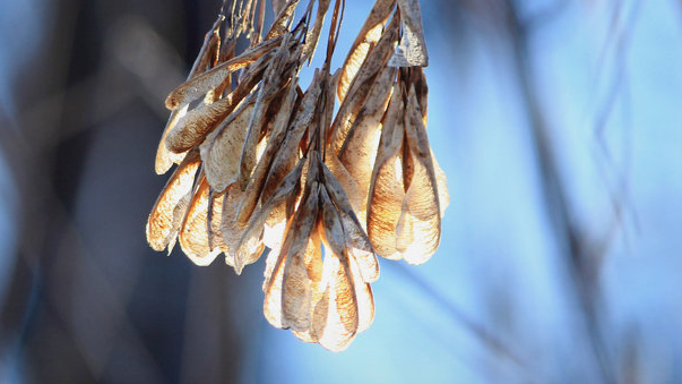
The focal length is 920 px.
**Question:** Tell me the actual length of the backlit seed wing at column 419, row 190.
[A] 35 millimetres [B] 24 millimetres [C] 16 millimetres
**Answer:** [A] 35 millimetres

